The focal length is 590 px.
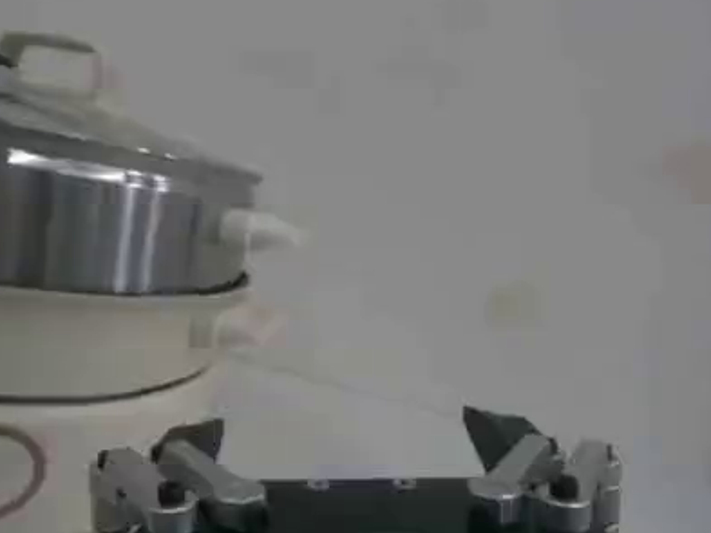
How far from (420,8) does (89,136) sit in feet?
1.52

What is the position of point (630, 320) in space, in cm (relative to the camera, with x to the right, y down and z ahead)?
(29.1, 5.8, 64.3)

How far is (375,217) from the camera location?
2.185 feet

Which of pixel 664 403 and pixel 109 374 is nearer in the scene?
pixel 109 374

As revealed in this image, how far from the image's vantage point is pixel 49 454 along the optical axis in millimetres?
287

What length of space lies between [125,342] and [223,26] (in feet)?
1.62

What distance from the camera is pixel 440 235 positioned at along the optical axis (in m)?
0.66

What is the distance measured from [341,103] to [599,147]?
0.28 meters

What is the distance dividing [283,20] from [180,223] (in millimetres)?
436

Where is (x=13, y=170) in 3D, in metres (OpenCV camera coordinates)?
(-0.151, -0.042, 0.252)

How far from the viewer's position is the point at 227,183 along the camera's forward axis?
33.6cm

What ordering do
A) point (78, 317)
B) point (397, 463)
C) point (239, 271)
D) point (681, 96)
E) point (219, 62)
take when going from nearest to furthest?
point (78, 317) < point (239, 271) < point (397, 463) < point (681, 96) < point (219, 62)

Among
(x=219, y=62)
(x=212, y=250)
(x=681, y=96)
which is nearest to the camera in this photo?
(x=212, y=250)

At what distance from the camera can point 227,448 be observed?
0.48 metres

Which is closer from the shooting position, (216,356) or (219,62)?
(216,356)

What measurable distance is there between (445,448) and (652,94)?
0.41 metres

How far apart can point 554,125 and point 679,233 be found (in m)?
0.17

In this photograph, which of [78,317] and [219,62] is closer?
[78,317]

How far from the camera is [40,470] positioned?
0.29 metres

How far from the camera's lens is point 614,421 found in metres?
0.66

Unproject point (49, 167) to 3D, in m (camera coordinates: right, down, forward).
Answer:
(-0.139, -0.045, 0.259)

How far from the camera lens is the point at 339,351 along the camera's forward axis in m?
0.68

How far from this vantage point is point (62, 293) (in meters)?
0.27
